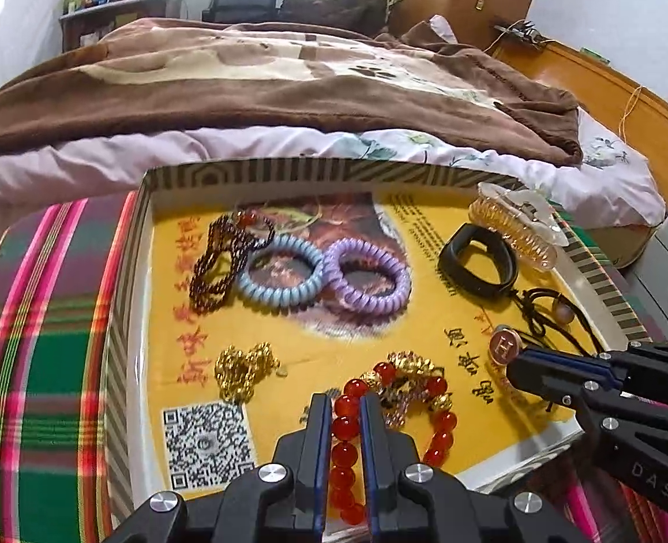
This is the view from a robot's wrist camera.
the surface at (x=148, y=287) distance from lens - 7 inches.
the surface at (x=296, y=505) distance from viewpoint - 3 inches.
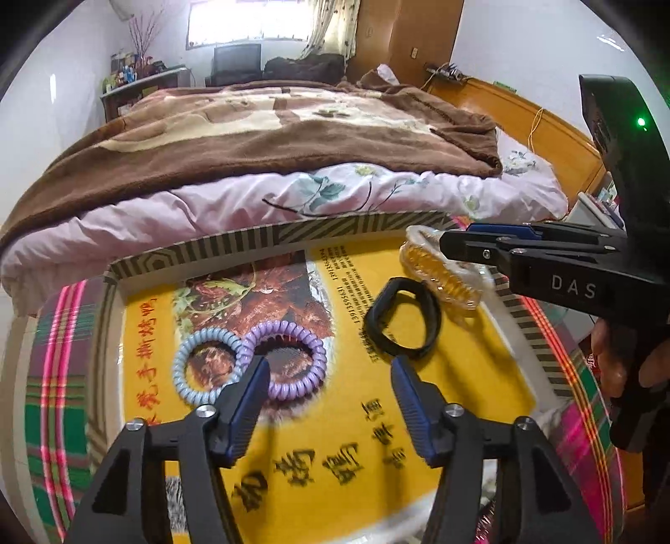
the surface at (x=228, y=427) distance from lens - 3 inches.
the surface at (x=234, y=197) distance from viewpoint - 14 inches.
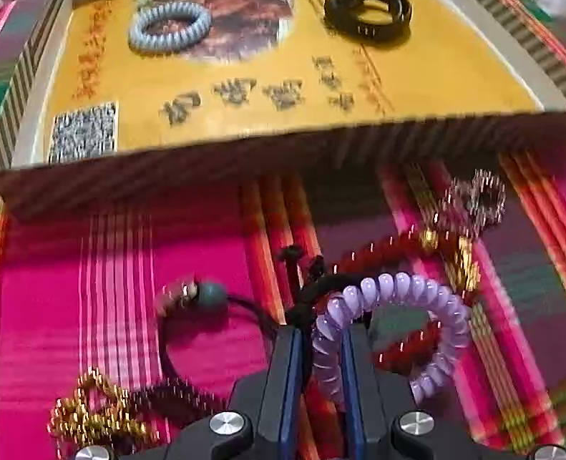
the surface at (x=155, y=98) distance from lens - 9 inches.
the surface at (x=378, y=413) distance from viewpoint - 3 inches.
